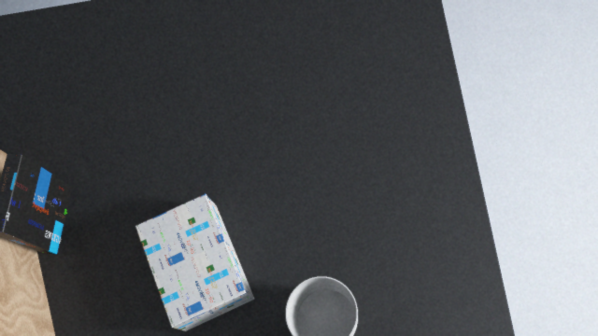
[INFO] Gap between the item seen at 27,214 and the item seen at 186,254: 113 mm
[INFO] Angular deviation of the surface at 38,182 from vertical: 0°
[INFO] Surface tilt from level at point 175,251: 0°
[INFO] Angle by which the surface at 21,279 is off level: 90°
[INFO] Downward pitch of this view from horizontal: 70°
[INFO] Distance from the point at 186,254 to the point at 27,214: 182 mm
